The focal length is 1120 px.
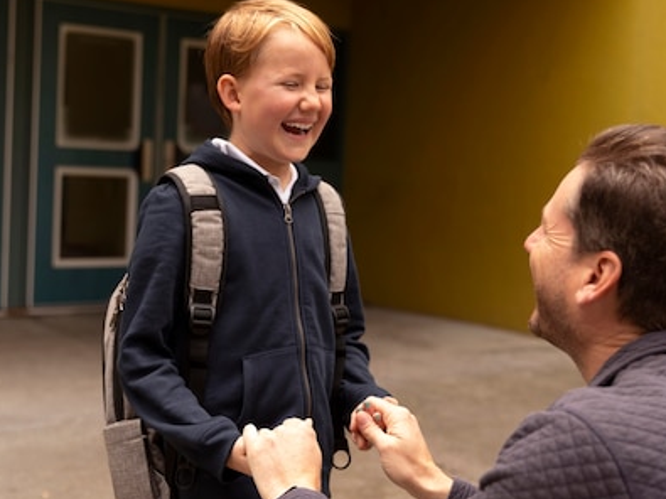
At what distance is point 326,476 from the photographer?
2047 millimetres

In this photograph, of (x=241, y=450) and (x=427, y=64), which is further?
(x=427, y=64)

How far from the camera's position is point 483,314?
8.01 m

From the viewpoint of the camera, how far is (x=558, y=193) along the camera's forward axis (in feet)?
4.39

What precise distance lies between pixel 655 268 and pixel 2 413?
4.22 m

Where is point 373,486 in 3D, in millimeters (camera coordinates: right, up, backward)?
(153, -898, -4227)

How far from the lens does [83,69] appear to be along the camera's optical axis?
781cm

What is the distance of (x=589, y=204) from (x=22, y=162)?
6825 mm

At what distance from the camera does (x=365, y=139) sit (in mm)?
9099

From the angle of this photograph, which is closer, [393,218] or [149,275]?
[149,275]

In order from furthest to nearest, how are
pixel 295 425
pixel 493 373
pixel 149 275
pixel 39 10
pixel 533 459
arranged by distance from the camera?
pixel 39 10 > pixel 493 373 > pixel 149 275 > pixel 295 425 > pixel 533 459

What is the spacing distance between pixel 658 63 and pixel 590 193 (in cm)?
598

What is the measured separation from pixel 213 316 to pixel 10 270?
610cm

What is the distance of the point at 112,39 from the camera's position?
26.0 feet

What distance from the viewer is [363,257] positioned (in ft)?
29.9

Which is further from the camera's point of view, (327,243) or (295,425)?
(327,243)

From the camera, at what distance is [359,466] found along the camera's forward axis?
449cm

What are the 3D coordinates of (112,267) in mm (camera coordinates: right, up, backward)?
(-1601, -128, -8077)

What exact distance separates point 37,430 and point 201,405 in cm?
306

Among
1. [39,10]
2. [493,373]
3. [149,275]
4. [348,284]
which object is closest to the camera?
[149,275]

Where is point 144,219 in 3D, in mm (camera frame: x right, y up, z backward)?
(-323, 50, -1908)

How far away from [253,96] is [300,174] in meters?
0.23

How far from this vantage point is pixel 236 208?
195cm
